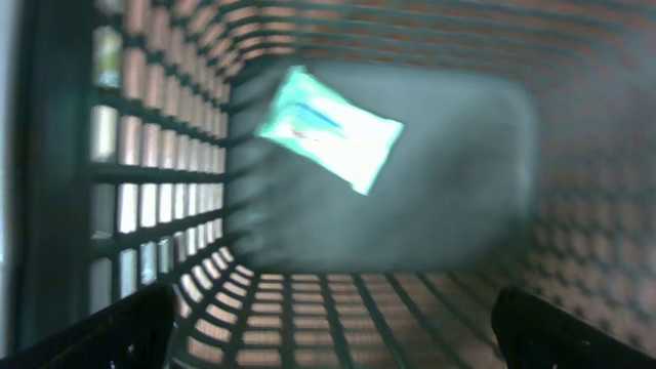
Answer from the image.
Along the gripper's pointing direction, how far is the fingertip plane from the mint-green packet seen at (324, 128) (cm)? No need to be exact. about 27 cm
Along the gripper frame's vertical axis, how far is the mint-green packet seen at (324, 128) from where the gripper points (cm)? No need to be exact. down by 3 cm
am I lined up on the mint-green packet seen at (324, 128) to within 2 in yes
